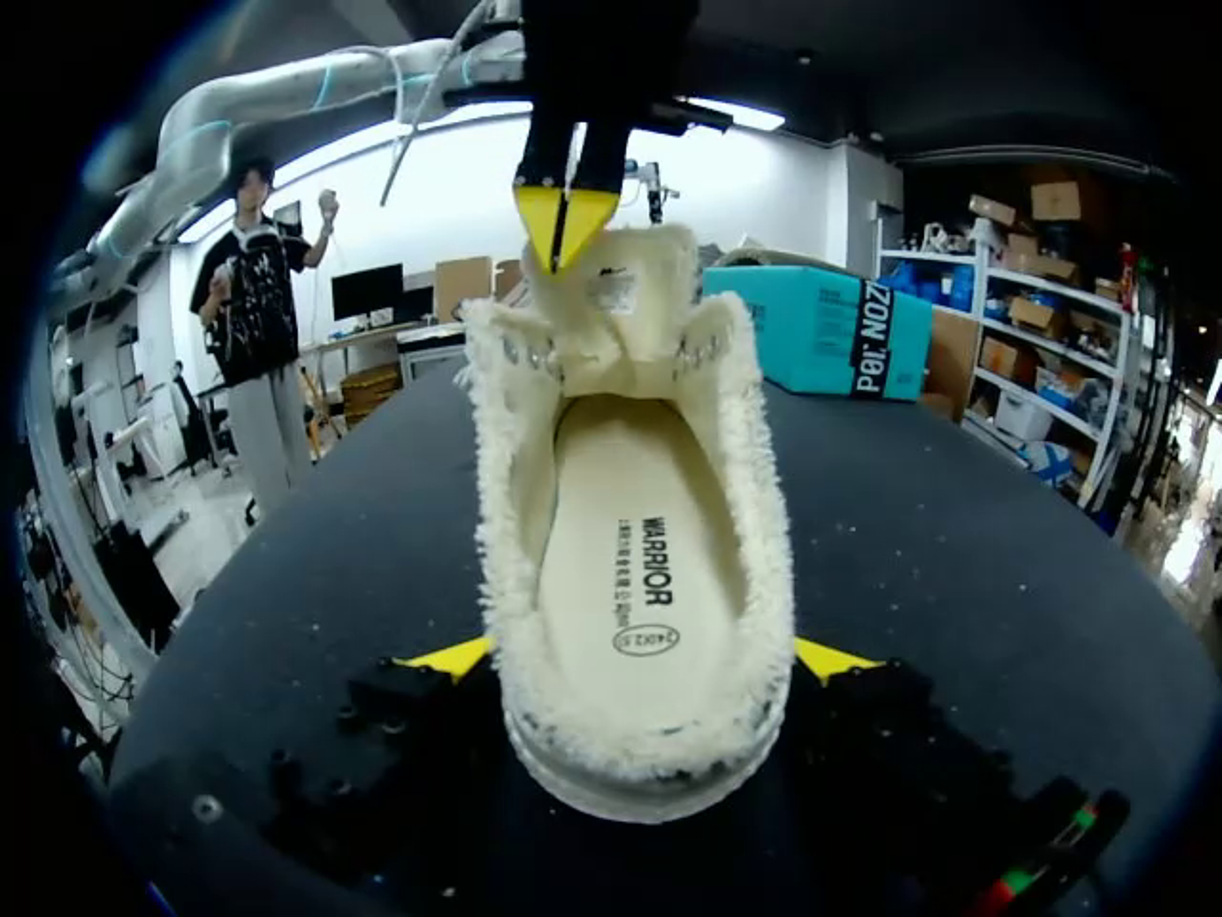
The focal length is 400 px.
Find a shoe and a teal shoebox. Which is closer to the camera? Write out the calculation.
Shoe: pixel (634, 535), depth ≈ 13.1 cm
Teal shoebox: pixel (833, 333), depth ≈ 38.8 cm
Compare the depths: 13.1 < 38.8
Closer to the camera: shoe
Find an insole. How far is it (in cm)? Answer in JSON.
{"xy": [642, 574], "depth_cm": 11.7}
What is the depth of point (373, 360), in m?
2.584
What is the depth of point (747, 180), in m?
2.602
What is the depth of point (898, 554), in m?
0.168
